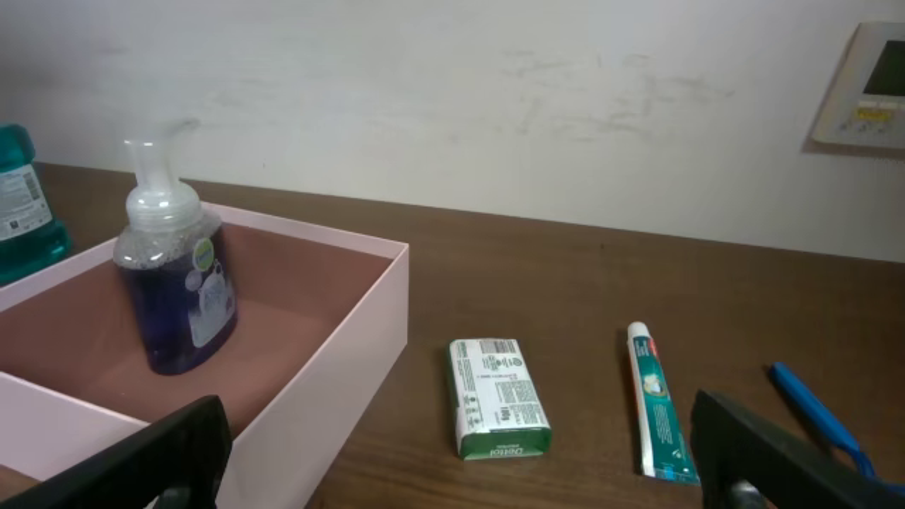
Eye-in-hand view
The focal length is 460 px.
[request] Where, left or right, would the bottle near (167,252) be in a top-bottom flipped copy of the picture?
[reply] left
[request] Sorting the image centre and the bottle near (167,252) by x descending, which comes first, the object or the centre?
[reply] the centre
